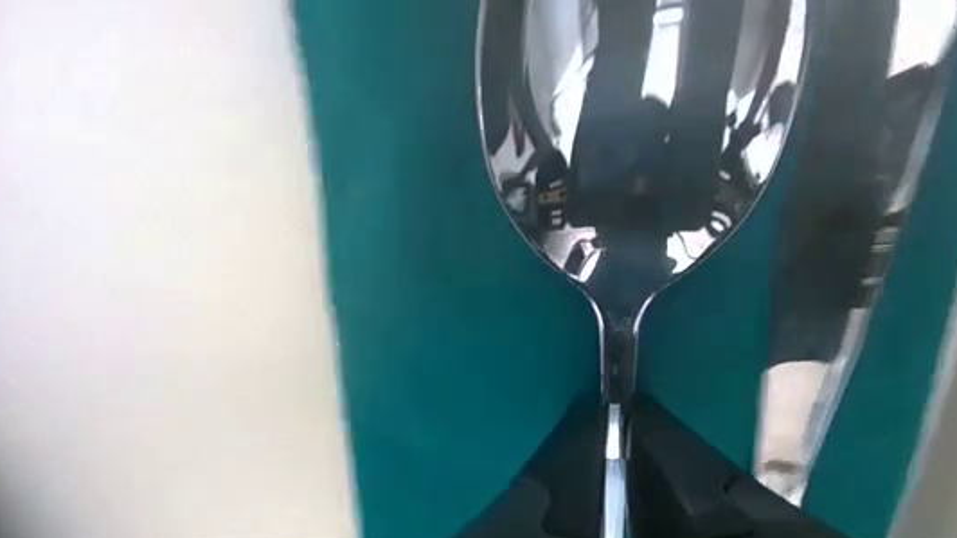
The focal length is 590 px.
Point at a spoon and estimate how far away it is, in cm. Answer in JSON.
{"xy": [641, 89], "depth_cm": 8.7}
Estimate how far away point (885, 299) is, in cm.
10.5
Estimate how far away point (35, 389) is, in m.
0.146
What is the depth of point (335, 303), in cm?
11.7
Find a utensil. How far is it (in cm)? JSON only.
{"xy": [887, 36], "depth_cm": 8.7}
